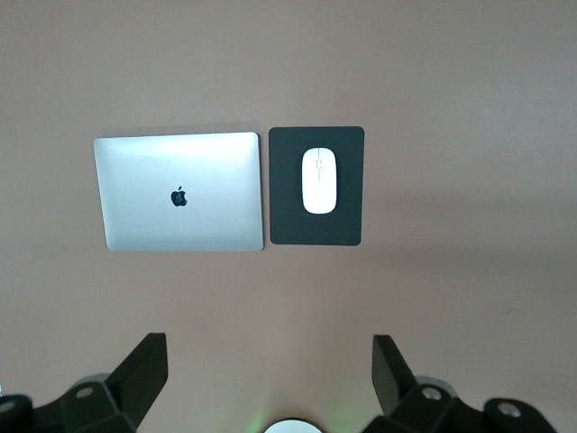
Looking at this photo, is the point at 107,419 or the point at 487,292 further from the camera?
the point at 487,292

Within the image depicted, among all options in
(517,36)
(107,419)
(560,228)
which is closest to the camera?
(107,419)

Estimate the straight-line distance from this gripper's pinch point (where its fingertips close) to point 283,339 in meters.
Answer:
0.543

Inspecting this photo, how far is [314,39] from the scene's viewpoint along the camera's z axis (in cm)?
56.9

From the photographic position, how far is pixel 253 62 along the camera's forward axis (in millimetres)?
585

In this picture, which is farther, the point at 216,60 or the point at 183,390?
the point at 183,390

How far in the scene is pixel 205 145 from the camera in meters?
0.612

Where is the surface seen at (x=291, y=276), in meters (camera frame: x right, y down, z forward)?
(0.001, 0.105, 0.653)

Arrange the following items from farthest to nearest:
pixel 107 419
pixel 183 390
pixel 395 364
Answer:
pixel 183 390, pixel 395 364, pixel 107 419

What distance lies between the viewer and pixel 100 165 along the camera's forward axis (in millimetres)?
639

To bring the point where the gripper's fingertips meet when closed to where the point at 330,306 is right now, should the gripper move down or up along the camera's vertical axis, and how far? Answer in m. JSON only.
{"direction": "down", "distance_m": 0.099}

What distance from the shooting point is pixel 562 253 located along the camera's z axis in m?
0.601

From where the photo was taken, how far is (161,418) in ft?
2.438

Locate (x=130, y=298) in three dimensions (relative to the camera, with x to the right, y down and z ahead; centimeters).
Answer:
(-32.0, 15.5, 69.2)

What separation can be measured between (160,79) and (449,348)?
718mm

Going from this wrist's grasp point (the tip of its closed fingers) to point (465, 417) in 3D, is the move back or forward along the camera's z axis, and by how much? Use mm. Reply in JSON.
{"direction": "back", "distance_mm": 64}

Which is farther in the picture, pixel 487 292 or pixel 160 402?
pixel 160 402

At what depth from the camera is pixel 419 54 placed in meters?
0.560

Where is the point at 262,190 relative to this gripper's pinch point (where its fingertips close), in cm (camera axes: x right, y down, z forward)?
(-4.1, -11.5, 46.1)

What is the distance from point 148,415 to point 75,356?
199 millimetres

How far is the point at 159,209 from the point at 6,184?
309mm

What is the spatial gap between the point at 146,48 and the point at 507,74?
1.965 ft

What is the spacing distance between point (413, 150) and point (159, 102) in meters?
0.448

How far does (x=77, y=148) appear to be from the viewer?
641 mm

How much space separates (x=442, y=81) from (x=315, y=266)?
37.8 centimetres

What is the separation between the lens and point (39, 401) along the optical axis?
76.1 centimetres

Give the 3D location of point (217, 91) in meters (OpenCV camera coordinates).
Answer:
(-0.127, -0.221, 0.599)
